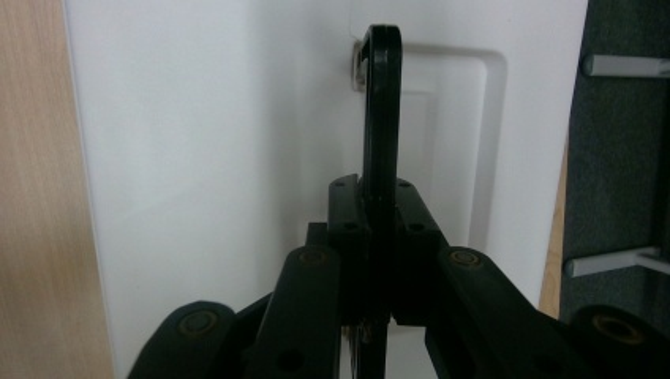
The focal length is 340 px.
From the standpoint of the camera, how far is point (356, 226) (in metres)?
0.08

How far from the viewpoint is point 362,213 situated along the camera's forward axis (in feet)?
0.28

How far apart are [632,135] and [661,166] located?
226 millimetres

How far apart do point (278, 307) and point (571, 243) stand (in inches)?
60.24

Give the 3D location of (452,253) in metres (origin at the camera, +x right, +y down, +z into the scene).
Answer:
(0.026, 0.014, 0.076)

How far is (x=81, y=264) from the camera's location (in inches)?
10.30

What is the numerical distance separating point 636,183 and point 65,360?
176.0 centimetres

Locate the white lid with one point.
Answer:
[196,158]

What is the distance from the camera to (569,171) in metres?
1.22

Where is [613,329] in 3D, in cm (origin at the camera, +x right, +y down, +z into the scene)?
(4.7, 2.4, 5.8)

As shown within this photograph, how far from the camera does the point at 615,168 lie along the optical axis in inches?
50.63

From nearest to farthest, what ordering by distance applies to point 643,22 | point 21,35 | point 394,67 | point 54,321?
point 394,67, point 21,35, point 54,321, point 643,22

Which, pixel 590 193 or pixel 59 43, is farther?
pixel 590 193

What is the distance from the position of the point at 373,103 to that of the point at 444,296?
44 millimetres

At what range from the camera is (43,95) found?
0.779ft

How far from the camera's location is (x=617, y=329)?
0.06m

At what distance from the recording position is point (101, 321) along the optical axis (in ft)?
0.90

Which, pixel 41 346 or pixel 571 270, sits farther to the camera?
pixel 571 270
